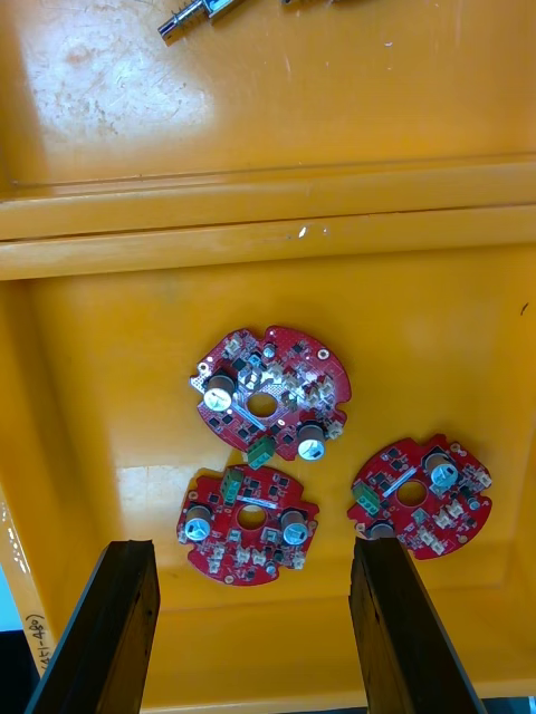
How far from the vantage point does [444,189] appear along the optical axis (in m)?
0.169

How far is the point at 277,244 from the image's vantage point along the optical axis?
175mm

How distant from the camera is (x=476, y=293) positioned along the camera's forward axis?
9.82 inches

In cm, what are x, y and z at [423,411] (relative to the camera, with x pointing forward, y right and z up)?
(27.5, 10.5, -4.1)

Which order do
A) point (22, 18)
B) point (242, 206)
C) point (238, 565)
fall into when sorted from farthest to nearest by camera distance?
1. point (238, 565)
2. point (22, 18)
3. point (242, 206)

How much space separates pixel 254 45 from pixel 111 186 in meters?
0.097

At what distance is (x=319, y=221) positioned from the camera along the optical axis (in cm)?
17.2

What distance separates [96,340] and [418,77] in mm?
219

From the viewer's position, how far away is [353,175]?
16.8 cm

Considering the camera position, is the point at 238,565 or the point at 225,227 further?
the point at 238,565

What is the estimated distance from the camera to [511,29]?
205 millimetres

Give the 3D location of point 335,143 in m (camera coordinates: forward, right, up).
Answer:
(0.221, 0.040, 0.103)

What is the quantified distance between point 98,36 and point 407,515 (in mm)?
326

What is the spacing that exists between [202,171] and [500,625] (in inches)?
14.16

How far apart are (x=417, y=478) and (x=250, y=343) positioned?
0.145 meters

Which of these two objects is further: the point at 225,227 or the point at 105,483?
the point at 105,483

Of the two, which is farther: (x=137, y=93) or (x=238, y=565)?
(x=238, y=565)

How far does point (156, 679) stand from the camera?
0.292 meters

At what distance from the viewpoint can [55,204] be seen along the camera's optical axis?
168mm

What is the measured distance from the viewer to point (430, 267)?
24.3cm

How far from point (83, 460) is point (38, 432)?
44 millimetres

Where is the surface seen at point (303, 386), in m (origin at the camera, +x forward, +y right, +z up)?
(0.256, 0.027, -0.024)

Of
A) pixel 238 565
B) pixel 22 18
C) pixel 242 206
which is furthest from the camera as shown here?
pixel 238 565
